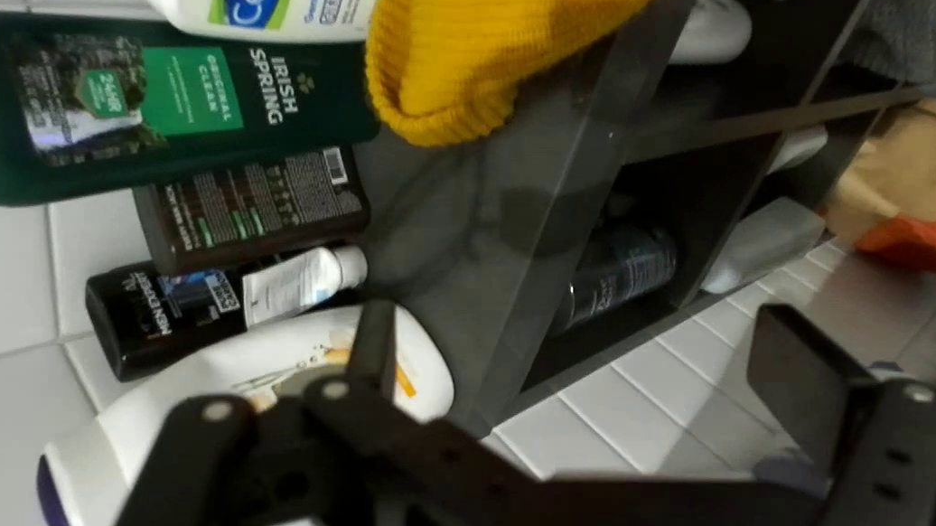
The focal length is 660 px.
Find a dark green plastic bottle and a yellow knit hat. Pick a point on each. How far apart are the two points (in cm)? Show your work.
Dark green plastic bottle: at (93, 104), depth ~ 30.6 cm
Yellow knit hat: at (499, 0), depth ~ 26.9 cm
Difference across the image ~ 18.8 cm
Depth difference = 30.6 - 26.9 = 3.7 cm
Distance = sqrt(difference across the image**2 + depth difference**2) = sqrt(18.8**2 + 3.7**2) = 19.2 cm
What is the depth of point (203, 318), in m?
0.412
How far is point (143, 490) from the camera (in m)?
0.090
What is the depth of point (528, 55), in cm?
27.9
